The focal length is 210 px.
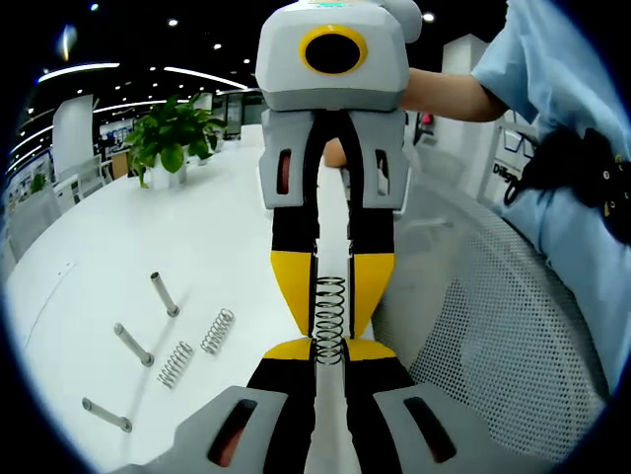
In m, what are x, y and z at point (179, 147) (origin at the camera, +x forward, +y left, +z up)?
(0.453, 0.419, 0.264)

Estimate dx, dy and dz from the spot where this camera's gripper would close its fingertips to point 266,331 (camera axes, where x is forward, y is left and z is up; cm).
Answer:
(8.3, 6.5, -3.8)

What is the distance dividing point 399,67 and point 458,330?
213mm

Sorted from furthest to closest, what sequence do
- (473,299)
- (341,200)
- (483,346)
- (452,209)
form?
(341,200)
(452,209)
(473,299)
(483,346)

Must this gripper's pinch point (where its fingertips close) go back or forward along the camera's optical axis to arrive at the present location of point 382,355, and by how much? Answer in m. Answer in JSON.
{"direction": "back", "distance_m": 0.034}

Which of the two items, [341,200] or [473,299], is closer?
[473,299]

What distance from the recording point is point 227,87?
4207 millimetres

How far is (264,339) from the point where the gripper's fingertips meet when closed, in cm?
10.9

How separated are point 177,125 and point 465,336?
739 mm

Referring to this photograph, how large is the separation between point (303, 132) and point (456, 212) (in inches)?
8.13

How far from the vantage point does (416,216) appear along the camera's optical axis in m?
0.265

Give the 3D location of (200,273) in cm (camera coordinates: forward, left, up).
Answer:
(25.6, 17.7, -4.8)

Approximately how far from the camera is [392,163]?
0.340ft

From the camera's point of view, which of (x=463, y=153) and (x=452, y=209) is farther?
(x=463, y=153)

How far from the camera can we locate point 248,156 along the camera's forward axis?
38.03 inches

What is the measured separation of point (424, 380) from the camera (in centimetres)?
15.4

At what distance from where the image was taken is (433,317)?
0.615ft

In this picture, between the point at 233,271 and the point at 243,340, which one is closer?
the point at 243,340

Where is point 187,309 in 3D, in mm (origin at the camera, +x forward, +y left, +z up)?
(200, 164, -84)

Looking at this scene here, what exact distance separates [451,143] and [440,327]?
2.188 metres

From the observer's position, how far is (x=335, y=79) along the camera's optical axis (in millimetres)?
78

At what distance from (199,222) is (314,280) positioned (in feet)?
1.208

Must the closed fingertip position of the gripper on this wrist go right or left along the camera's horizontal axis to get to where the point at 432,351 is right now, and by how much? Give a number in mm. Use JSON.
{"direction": "right", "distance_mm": 104}

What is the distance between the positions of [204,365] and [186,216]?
0.348 metres

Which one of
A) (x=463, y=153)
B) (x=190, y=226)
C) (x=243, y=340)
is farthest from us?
(x=463, y=153)

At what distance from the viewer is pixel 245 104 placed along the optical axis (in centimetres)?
457.3

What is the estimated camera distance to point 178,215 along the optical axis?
1.268 feet
